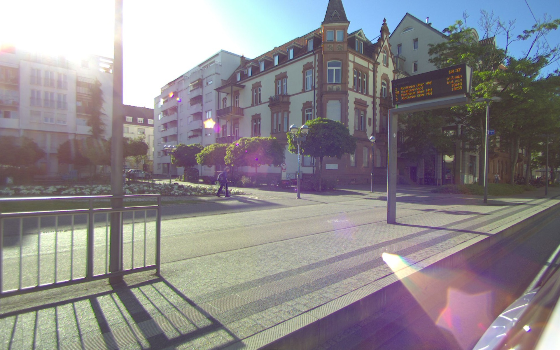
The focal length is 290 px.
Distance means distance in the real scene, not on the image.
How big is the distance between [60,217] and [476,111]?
2180cm

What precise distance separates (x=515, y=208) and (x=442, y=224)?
514 centimetres

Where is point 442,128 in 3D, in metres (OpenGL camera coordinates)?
(17.12, 4.27, -29.92)

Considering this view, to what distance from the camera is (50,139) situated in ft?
136

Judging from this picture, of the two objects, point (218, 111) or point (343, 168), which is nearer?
point (343, 168)

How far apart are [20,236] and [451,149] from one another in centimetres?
3436

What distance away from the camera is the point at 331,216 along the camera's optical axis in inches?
332

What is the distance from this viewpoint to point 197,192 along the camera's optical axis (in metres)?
16.1

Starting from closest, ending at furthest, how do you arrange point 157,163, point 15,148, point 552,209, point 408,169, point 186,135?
point 552,209, point 15,148, point 408,169, point 186,135, point 157,163

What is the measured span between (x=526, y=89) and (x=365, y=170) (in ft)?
54.6

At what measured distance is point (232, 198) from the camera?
1455 centimetres

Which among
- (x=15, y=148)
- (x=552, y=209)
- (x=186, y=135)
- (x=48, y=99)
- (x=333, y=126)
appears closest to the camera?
(x=552, y=209)

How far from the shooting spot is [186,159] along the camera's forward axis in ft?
125

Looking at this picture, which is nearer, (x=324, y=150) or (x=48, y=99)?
(x=324, y=150)

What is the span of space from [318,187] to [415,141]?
16582 mm

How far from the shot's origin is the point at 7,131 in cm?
3857

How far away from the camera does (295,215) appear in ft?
29.6

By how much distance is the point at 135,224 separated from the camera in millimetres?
7921

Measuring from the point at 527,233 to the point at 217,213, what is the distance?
869cm

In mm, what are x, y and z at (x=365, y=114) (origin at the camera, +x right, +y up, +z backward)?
(9795, 6015, -31749)

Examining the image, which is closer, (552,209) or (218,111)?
(552,209)

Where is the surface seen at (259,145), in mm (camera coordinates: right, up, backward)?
(-1456, 2212, -25298)

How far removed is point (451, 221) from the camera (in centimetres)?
723
